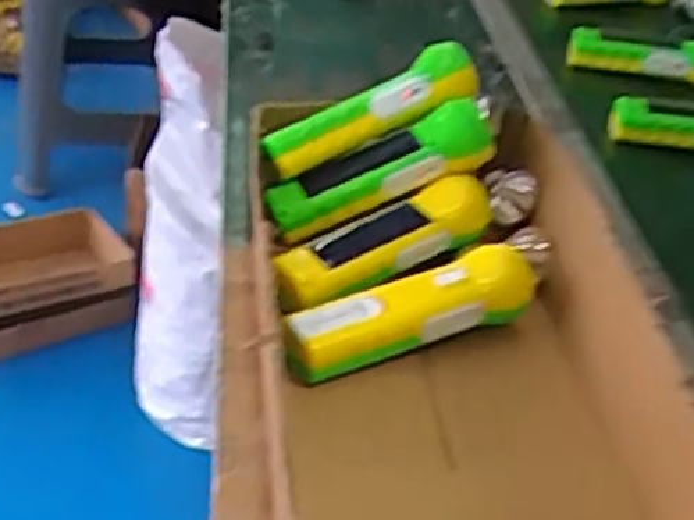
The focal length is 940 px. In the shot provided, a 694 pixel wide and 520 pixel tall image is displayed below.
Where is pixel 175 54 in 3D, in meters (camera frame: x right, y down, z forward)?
(-0.226, -0.270, 1.241)

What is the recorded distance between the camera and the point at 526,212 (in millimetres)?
690

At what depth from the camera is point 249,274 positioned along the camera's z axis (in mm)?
631

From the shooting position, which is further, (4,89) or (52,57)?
(4,89)

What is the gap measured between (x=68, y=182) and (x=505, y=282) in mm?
1262

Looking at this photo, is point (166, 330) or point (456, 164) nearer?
point (456, 164)

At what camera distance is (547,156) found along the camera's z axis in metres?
0.668

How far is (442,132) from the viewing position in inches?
26.83

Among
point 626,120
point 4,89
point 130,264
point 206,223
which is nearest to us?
point 626,120

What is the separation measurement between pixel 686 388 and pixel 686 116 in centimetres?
45.8

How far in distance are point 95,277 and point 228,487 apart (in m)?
1.084

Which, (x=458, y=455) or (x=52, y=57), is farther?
(x=52, y=57)

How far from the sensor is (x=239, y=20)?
1018 mm

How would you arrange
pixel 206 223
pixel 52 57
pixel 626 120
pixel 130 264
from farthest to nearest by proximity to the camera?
1. pixel 52 57
2. pixel 130 264
3. pixel 206 223
4. pixel 626 120

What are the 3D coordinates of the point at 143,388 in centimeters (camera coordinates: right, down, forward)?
(-30.5, 19.3, 141.5)

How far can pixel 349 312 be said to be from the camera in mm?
579

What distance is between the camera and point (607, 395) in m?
0.544

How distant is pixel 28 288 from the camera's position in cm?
159.3

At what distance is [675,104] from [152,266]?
765 mm

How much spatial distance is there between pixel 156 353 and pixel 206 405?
0.106 metres

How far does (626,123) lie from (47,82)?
4.025 feet

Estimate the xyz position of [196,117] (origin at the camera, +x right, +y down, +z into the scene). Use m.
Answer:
(-0.194, -0.184, 1.214)

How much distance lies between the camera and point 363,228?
65.2cm
